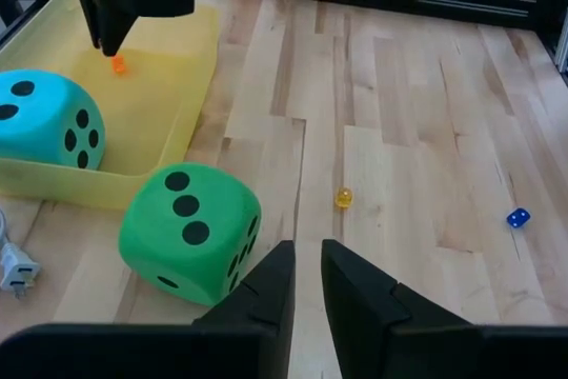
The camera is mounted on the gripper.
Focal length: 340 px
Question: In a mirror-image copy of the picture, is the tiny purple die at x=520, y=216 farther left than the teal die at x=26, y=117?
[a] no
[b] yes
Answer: [b] yes

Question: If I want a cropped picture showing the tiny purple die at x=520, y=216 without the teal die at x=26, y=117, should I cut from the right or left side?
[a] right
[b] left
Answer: [b] left

